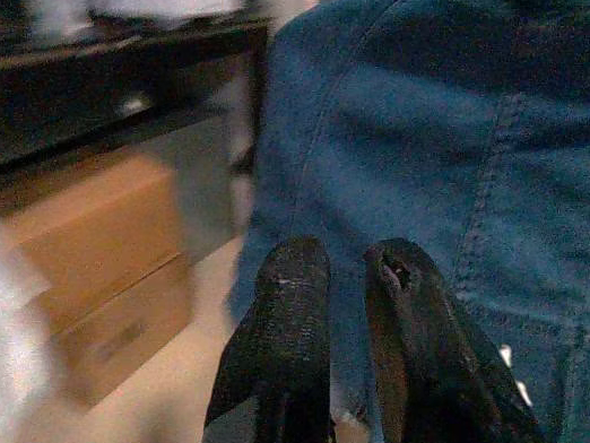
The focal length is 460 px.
Need depth of the spot at 113,304 from the camera. Report lengths in millimetres. It's about 905 mm away.
Point to the denim garment. 485,156
How much distance lies between the spot at 126,201 and the spot at 292,254, point to point (millimetres)? Around 855 mm.
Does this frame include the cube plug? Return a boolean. False
